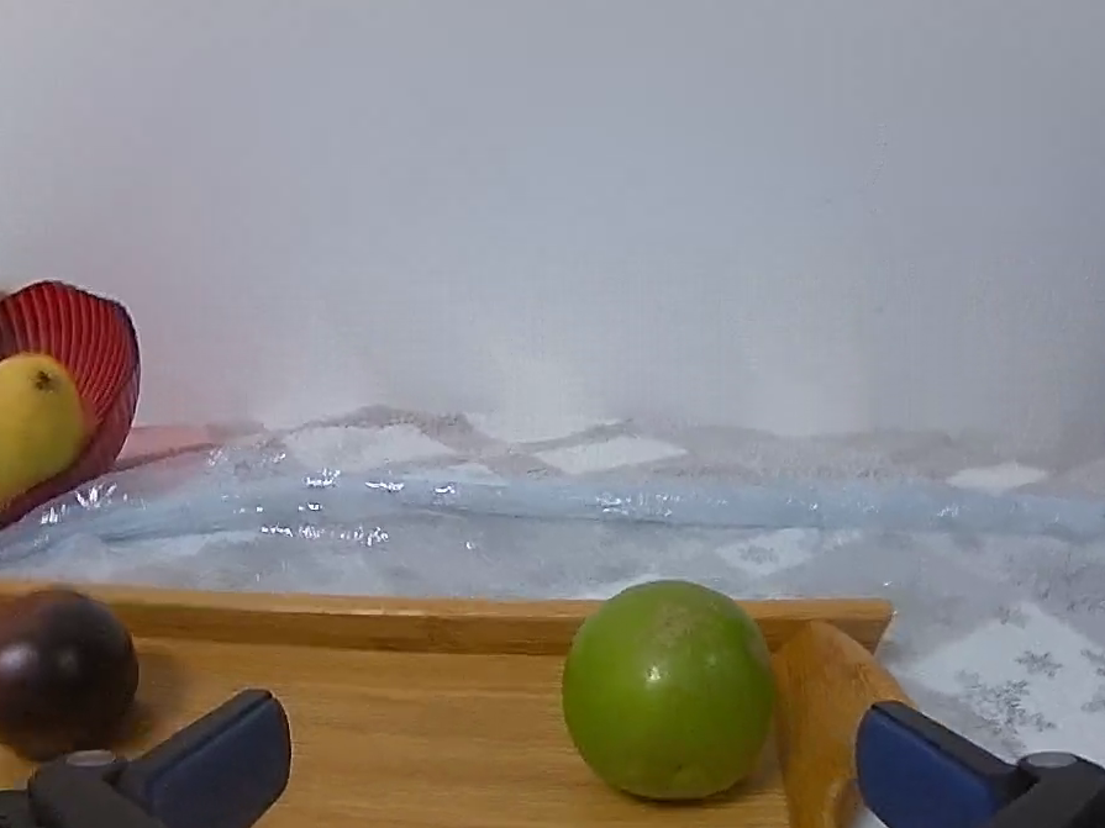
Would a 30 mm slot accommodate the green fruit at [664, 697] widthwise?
no
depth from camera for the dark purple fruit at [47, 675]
approximately 246 mm
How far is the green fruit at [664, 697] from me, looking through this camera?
approximately 222 mm
